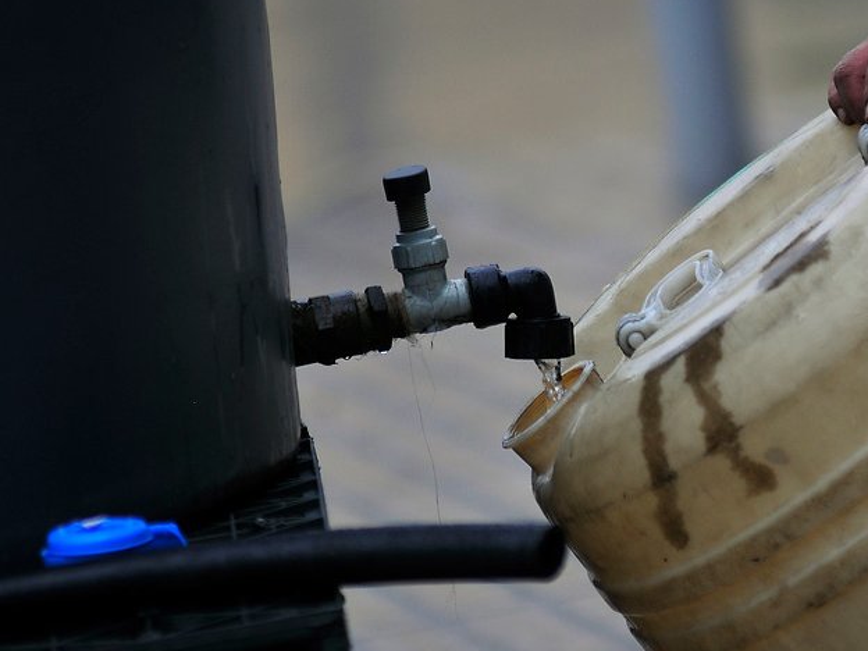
**Question:** I want to know how far the pipe elbow fitting is from the camera. A rough figure will do. Don't use digits.
**Answer:** One hundred fifty centimetres.

**Question:** Of the metal faucet and the blue plastic cap, which sits deeper in the scene?
**Answer:** The metal faucet.

**Question:** In the real world, how long is the pipe elbow fitting? A rough figure will do. Don't use digits.
**Answer:** Seven centimetres.

**Question:** Guess the length of the blue plastic cap. A rough figure will do. Don't use digits.
**Answer:** Six centimetres.

**Question:** length the metal faucet please
A rough figure will do. Don't use digits.
**Answer:** Fifteen centimetres.

